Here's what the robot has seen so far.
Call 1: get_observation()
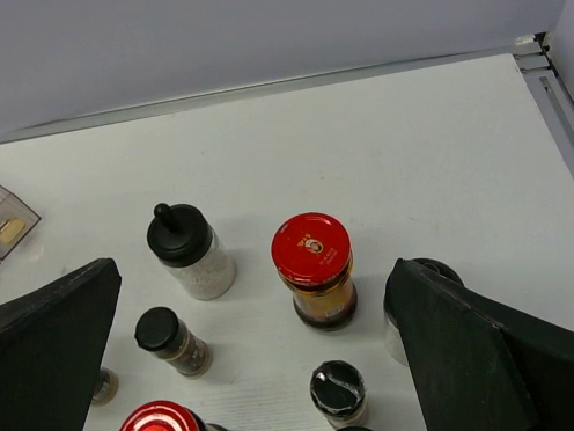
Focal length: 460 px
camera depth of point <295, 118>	642 millimetres
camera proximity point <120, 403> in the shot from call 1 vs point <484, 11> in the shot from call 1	Point <120, 403> in the shot from call 1
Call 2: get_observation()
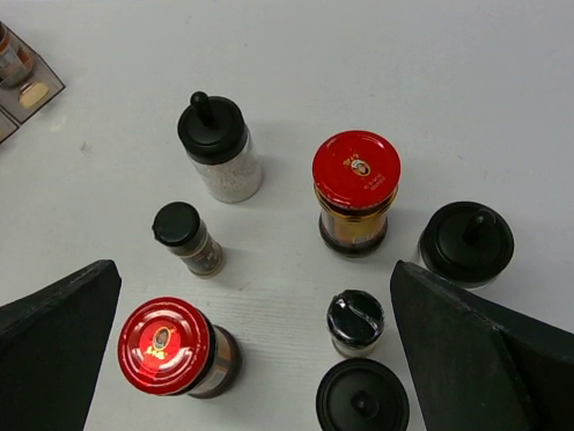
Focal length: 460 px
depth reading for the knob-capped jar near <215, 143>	400 millimetres
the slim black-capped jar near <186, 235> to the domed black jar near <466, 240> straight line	214 millimetres
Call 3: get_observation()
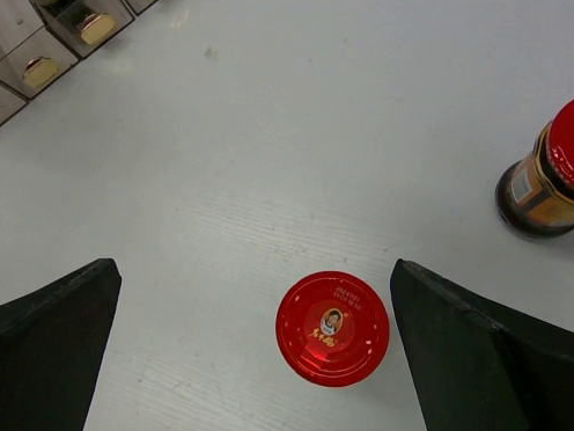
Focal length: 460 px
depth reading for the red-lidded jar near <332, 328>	265 millimetres
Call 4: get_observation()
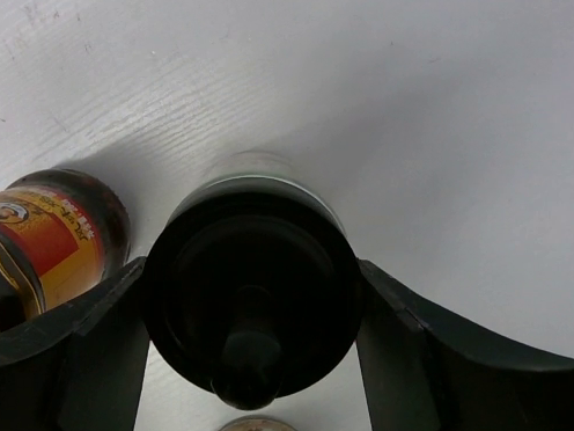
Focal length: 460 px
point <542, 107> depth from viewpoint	226 millimetres
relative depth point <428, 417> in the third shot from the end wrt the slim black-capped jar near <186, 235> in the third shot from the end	-252 millimetres
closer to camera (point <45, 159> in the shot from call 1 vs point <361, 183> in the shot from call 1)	Point <361, 183> in the shot from call 1
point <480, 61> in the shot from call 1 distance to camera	639 millimetres
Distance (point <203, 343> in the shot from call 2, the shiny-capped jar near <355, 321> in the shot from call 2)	108 millimetres
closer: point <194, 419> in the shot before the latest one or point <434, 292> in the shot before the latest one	Point <434, 292> in the shot before the latest one
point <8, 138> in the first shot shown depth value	766 millimetres
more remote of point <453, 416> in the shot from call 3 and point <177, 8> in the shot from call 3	Point <177, 8> in the shot from call 3
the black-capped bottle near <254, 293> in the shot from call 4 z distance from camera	117 millimetres
